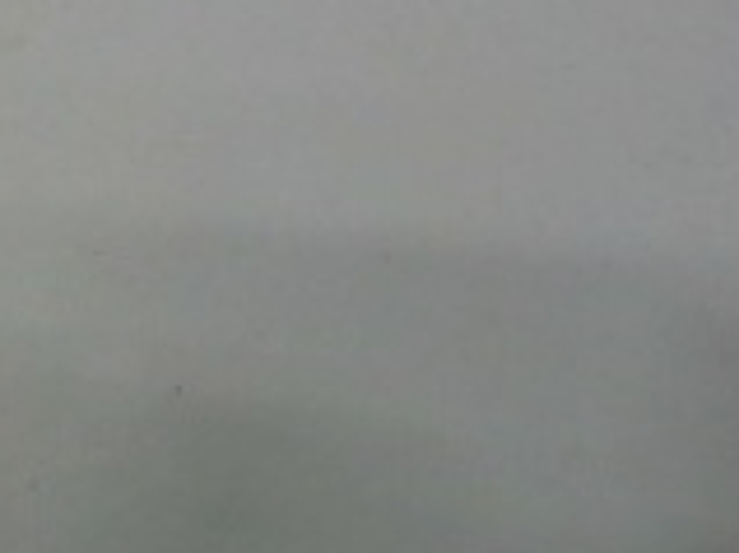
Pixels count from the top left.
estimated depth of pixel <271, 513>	11.9 centimeters
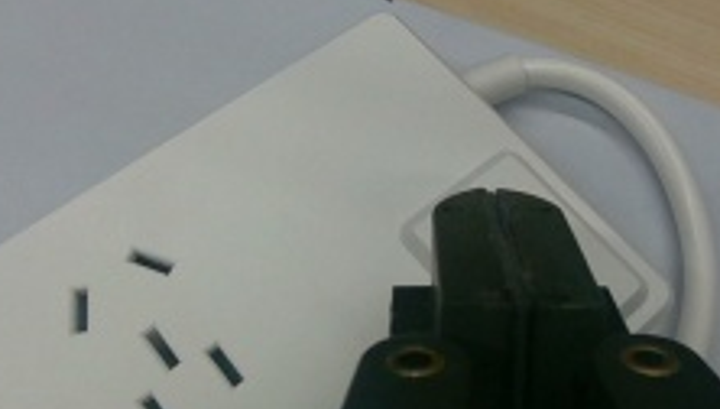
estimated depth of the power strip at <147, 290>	12.5 centimeters
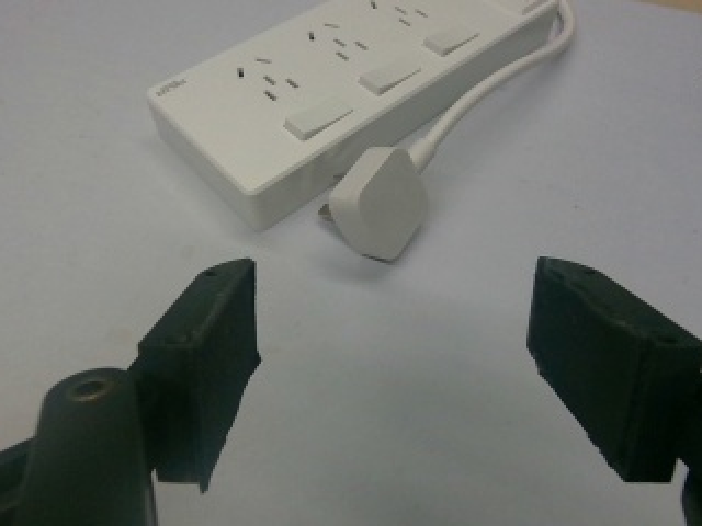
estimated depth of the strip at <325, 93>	21.8 centimeters
